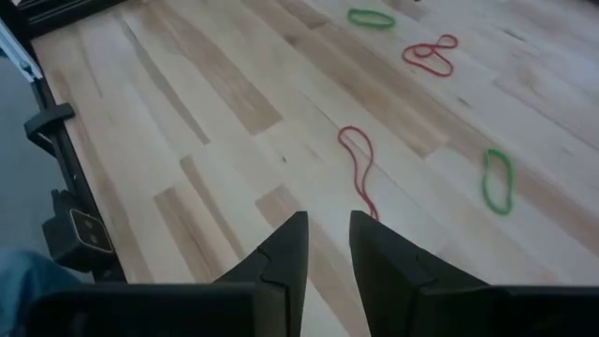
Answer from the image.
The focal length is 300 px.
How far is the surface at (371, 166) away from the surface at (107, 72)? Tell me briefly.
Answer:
Just about 40.0 centimeters.
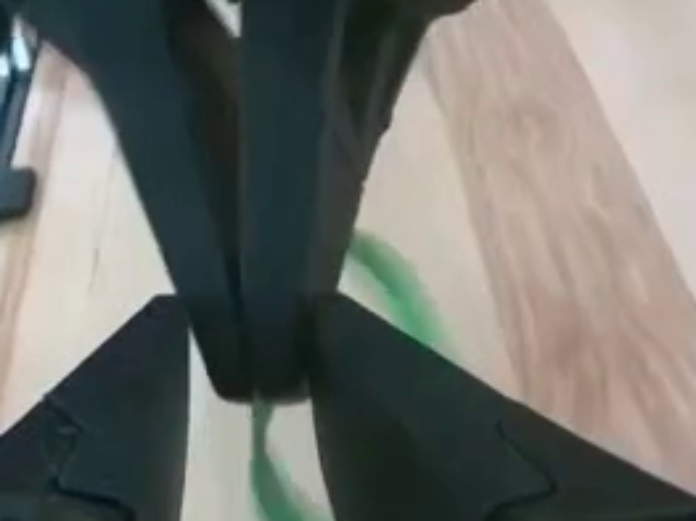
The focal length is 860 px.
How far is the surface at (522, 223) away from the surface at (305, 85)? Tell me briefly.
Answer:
Just about 16.5 centimeters.
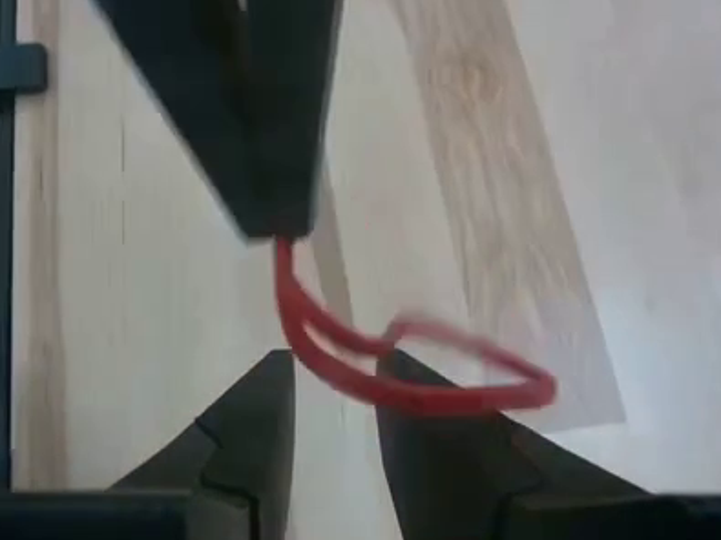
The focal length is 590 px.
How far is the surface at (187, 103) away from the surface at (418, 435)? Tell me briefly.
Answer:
Just about 5.5 centimeters.
